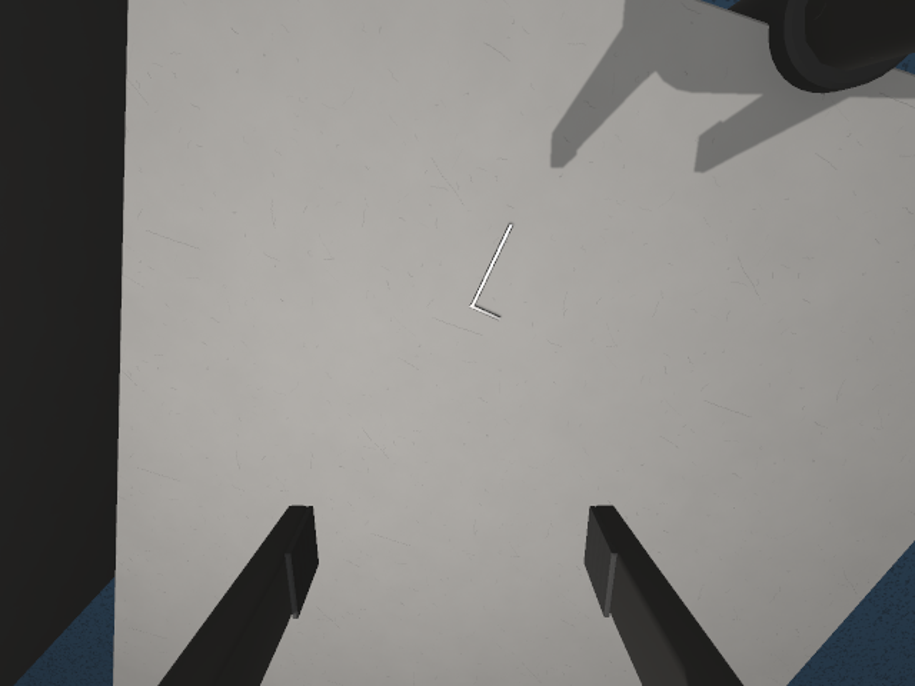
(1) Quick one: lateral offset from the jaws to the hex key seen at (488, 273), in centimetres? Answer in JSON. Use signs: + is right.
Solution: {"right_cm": 2.9}
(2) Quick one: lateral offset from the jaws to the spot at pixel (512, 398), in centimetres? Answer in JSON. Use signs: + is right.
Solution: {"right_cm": 5.5}
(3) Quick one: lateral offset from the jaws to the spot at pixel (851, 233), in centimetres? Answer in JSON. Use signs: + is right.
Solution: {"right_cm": 30.5}
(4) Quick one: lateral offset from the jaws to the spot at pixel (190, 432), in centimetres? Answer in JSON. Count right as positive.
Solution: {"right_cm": -26.1}
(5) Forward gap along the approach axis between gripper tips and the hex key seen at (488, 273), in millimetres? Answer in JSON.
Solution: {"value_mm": 284}
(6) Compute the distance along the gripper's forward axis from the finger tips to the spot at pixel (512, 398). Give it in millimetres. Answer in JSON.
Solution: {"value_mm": 295}
